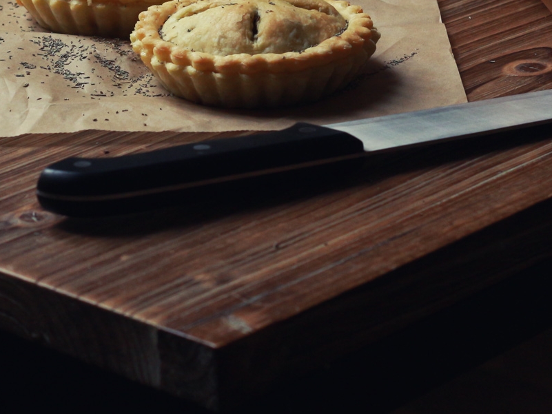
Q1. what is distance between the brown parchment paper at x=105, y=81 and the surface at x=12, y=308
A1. 0.17 meters

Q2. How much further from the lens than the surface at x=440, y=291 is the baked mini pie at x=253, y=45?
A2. 0.11 meters

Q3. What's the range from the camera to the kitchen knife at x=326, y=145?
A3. 0.76 meters

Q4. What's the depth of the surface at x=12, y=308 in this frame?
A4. 0.72 meters

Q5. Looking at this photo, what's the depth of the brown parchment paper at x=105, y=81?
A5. 0.86 meters

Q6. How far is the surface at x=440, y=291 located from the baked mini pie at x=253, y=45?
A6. 0.16 meters

